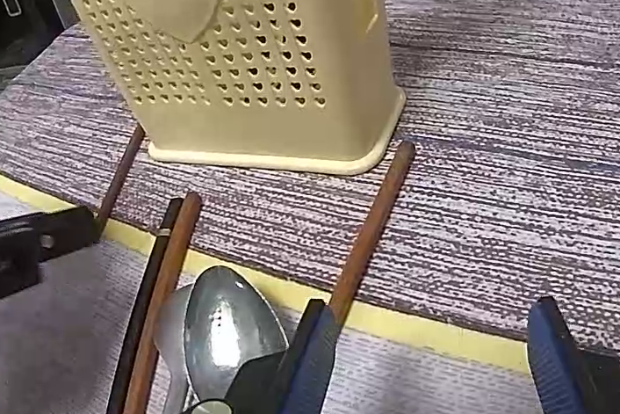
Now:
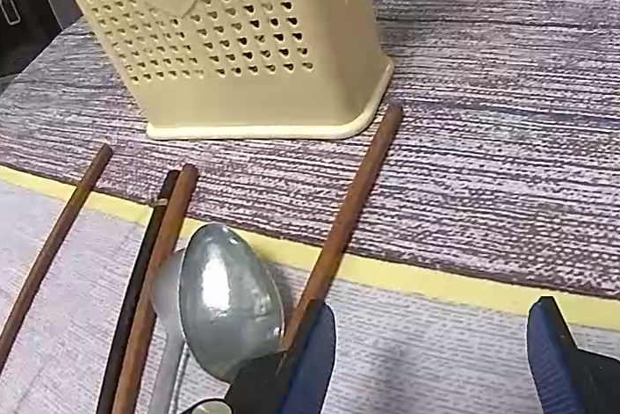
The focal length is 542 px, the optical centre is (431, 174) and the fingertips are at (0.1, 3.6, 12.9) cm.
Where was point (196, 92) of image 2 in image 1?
[201, 118]
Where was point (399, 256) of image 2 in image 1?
[409, 306]
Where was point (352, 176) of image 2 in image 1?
[362, 217]
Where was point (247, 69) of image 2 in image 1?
[256, 99]
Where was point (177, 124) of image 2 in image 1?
[181, 147]
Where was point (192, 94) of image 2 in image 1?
[197, 119]
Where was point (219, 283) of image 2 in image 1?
[226, 328]
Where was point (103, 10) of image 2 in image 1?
[106, 29]
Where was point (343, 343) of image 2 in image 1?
[352, 392]
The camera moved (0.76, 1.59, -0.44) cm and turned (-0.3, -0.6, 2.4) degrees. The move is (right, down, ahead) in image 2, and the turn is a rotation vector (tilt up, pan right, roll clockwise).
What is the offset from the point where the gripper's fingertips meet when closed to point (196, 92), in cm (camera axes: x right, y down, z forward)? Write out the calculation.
In image 1: (201, 118)
Lens distortion: too large to triangulate
Depth ≈ 23.6 cm
Right of the camera ≈ -11.1 cm
Down from the camera ≈ -3.8 cm
From the fingertips = (right, down, depth) - fingertips = (-11.1, -3.8, 23.6) - (0.1, 3.6, 12.9) = (-11.2, -7.4, 10.7) cm
Between the fingers? no
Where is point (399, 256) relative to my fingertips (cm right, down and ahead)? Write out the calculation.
In image 1: (409, 306)
Lens distortion: small
Corrected for the turn = (409, 306) rotated by (0.3, 0.6, -2.4) degrees = (420, 304)
Disparity in y = 304 - 256 = 48 px
Pixels from centre = 304 - 174 = 130 px
Depth = (focal length * move down - pixels from centre * move ahead) / disparity = (542 * 1.59 - 130 * (-0.44)) / 48 = (861.78 - (-57.2)) / 48 = 918.98 / 48 = 19.1 cm
Right of the camera = (x - centre x) * depth / focal length = (399 - 431) * 19.1 / 542 = -1.1 cm
Down from the camera = (y - centre y) * depth / focal length = (256 - 174) * 19.1 / 542 = 2.9 cm
From the fingertips = (right, down, depth) - fingertips = (-1.1, 2.9, 19.1) - (0.1, 3.6, 12.9) = (-1.2, -0.7, 6.2) cm
Between the fingers? no
